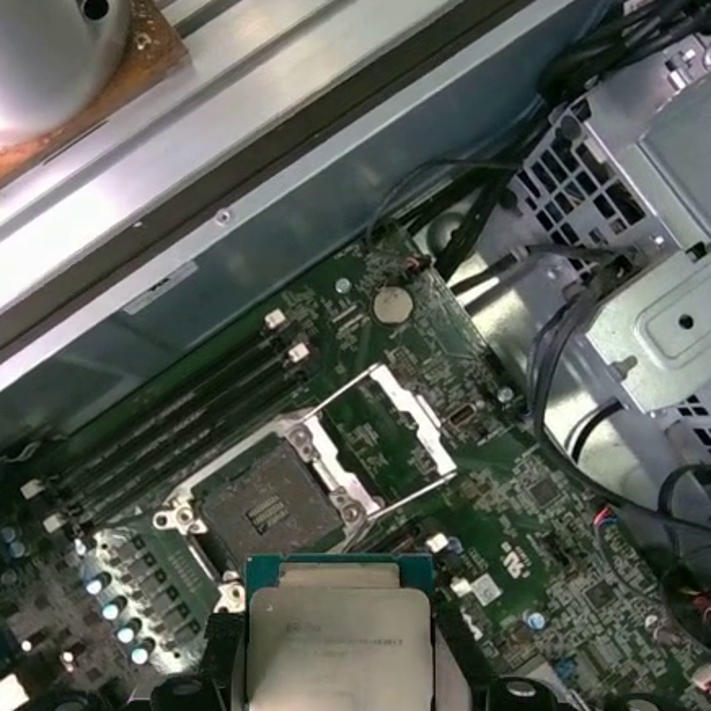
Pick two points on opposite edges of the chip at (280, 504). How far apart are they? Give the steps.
True size ≈ 5.7 cm
Opposite edges: (222, 542), (316, 481)
Apparent size = √((316 - 222)² + (542 - 481)²) = 112 px
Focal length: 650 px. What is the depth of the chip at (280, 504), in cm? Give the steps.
Depth = focal length × true size / apparent size = 650 × 5.7 / 112 = 33.1 cm
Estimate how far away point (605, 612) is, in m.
0.325
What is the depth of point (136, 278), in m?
0.188
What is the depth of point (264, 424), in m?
0.333
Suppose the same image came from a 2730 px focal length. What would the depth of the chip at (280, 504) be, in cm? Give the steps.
Depth = focal length × true size / apparent size = 2730 × 5.7 / 112 = 138.9 cm
